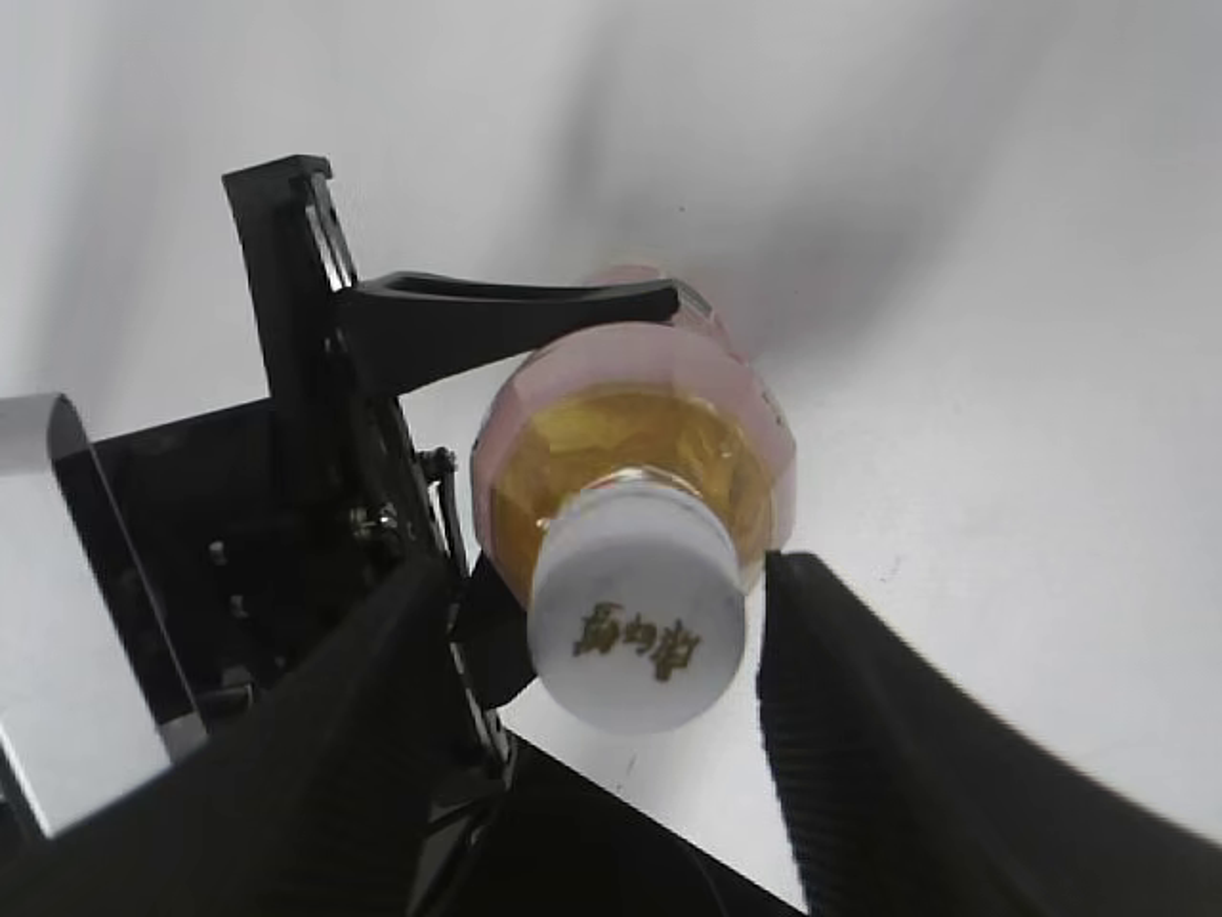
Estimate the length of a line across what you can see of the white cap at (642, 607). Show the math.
Actual size ≈ 2.6 cm
Edges: (531, 607), (743, 607)
Size in the image = 743 − 531 = 212 px
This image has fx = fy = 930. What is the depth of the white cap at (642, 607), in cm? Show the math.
Depth = focal length × actual size / size in the image = 930 × 2.6 / 212 = 11.4 cm
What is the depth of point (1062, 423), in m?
0.301
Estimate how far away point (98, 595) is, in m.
0.152
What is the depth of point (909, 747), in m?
0.076
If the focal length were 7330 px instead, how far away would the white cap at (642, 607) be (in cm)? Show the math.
Depth = focal length × actual size / size in the image = 7330 × 2.6 / 212 = 89.9 cm
